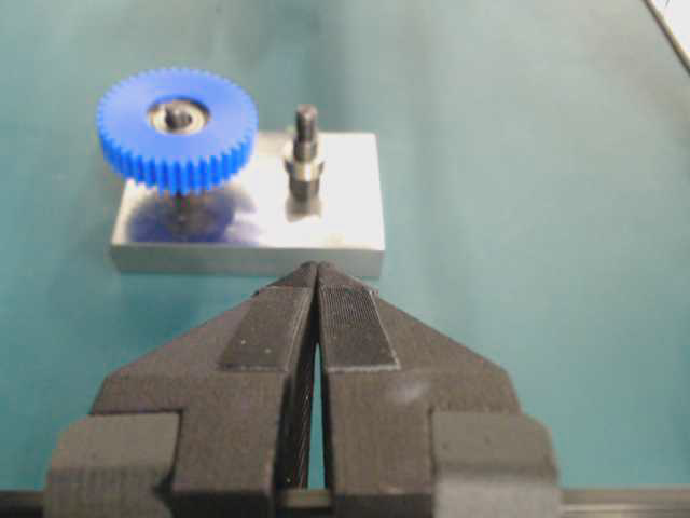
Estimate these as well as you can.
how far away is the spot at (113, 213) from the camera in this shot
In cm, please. 42.8
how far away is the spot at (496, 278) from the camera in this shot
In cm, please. 40.4
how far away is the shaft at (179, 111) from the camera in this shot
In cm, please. 36.8
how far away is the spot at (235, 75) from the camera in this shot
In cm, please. 53.2
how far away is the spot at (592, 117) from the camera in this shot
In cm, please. 51.4
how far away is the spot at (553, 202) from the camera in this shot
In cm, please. 44.9
